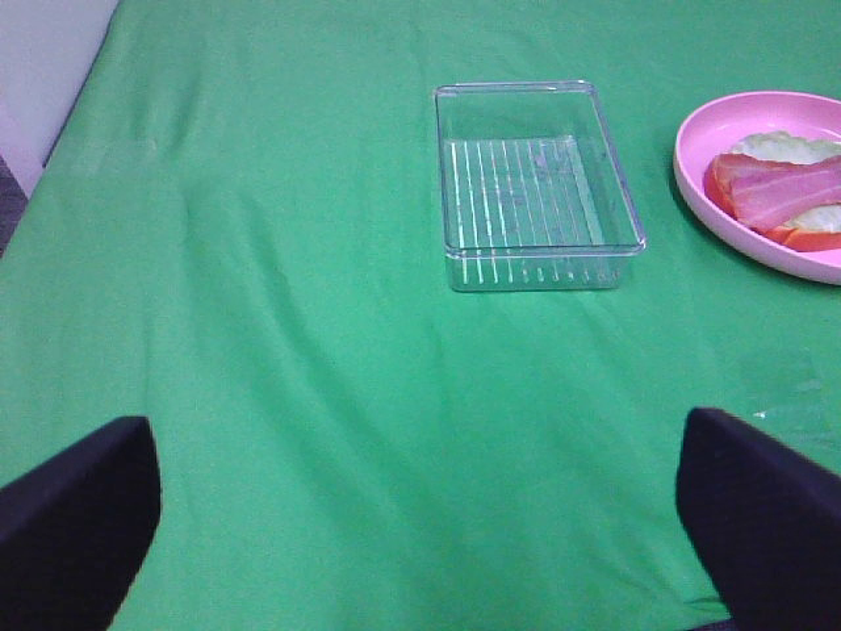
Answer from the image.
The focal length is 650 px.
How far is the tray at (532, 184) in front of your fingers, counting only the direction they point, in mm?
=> 428 mm or so.
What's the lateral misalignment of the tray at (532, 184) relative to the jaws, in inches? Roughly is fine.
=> Best guess: 4 in right.
